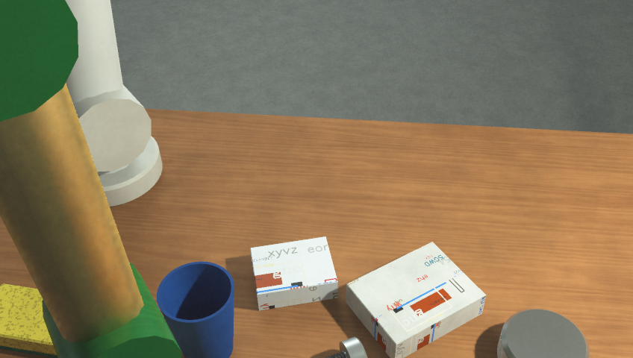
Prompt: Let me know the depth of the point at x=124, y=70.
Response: ~2550 mm

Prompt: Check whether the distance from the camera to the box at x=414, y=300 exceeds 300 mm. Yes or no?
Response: yes

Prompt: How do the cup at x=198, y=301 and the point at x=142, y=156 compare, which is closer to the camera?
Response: the cup at x=198, y=301

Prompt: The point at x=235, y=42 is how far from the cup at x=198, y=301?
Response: ~2102 mm

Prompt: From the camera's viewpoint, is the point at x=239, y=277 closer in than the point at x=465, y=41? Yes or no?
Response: yes

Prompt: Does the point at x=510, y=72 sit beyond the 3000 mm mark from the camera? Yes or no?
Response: no

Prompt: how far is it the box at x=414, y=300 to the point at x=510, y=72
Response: ~1935 mm

